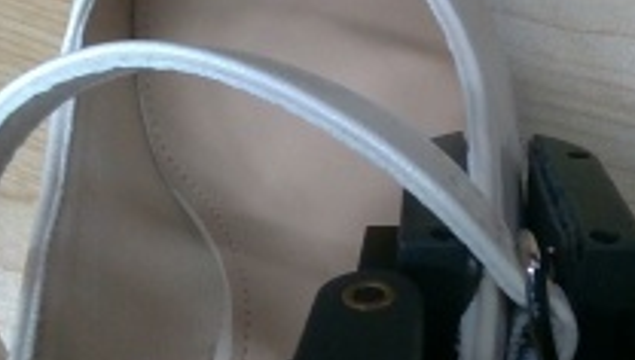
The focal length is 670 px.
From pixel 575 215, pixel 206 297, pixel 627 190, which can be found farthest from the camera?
pixel 206 297

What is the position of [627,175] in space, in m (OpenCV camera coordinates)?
(0.063, -0.001, 0.126)

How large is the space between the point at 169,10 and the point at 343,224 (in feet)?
0.22

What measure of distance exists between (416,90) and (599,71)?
0.127 feet

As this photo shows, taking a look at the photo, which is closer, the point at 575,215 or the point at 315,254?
the point at 575,215

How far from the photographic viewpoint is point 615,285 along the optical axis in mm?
72

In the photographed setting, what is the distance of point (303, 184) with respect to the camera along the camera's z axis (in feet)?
0.46

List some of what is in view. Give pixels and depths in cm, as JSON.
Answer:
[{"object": "strap buckle", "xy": [538, 306], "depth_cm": 7.8}]

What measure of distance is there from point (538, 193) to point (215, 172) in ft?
0.26

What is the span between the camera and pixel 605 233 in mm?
74

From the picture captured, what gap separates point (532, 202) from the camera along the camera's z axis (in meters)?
0.09

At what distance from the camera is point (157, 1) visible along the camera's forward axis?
16.0 cm

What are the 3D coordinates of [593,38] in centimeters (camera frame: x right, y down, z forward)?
(5.8, -3.0, 13.1)

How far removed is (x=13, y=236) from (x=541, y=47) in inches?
4.99

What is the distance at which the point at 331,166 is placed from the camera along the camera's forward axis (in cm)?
13.8

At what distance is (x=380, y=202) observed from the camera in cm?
13.2

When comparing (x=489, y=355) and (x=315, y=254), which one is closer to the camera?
(x=489, y=355)

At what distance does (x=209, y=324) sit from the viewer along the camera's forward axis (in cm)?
14.5
